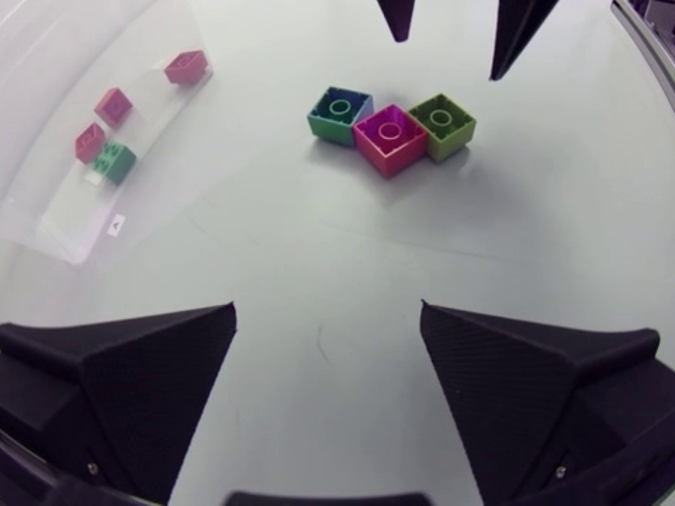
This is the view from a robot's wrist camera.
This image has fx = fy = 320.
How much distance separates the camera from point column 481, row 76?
About 20.7 centimeters from the camera.
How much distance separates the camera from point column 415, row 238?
About 17.1 centimeters from the camera.
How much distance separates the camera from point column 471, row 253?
About 16.2 centimeters from the camera.
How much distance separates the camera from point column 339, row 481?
About 13.1 centimeters from the camera.
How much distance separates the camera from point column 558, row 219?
About 15.9 centimeters from the camera.
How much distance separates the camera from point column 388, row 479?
About 12.8 centimeters from the camera.
